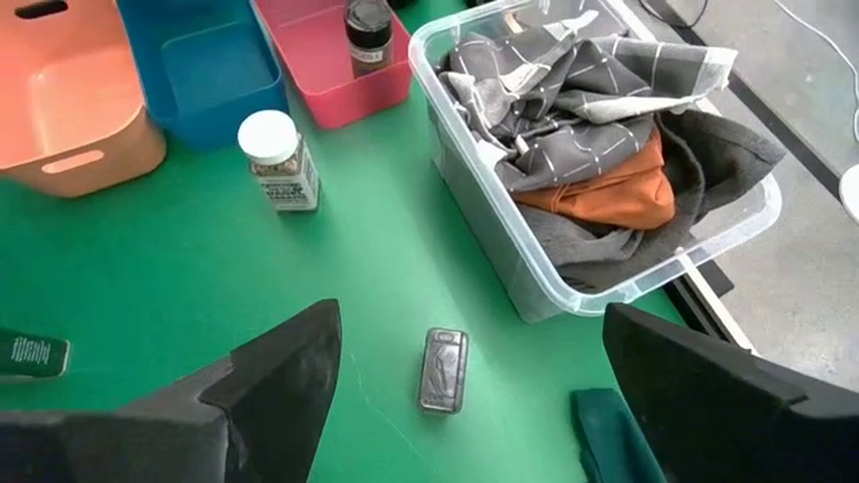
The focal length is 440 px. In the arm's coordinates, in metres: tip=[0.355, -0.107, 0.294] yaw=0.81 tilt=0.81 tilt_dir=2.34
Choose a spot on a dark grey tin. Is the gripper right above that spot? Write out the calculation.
Dark grey tin: at (443, 369)
Spot straight below the gripper: (437, 403)
Offset right in the picture ≈ 0.004 m
Offset up in the picture ≈ 0.023 m
Picture right, in the arm's axes = (cos(yaw), sin(yaw)) = (cos(0.81), sin(0.81)) = (0.689, 0.724)
Picture up, in the arm's axes = (-sin(yaw), cos(yaw)) = (-0.724, 0.689)
Move = offset right * picture right + offset up * picture up = 0.004 * (0.689, 0.724) + 0.023 * (-0.724, 0.689) = (-0.014, 0.019) m
New position = tip + move = (0.355, -0.107) + (-0.014, 0.019) = (0.341, -0.088) m
Length of the move = sqrt((-0.014)^2 + 0.019^2) = 0.024 m
Lined up (within 0.02 m)? 0.024 >= 0.02, so no
